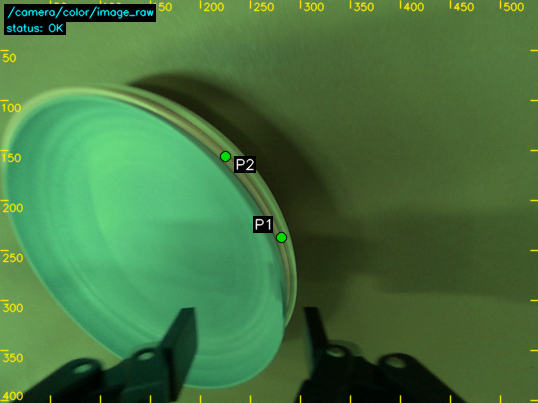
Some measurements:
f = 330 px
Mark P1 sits 1.8 in from the gripper's fingertips.
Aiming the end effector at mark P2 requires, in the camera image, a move up.
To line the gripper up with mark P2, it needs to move 0.4 in to the left.
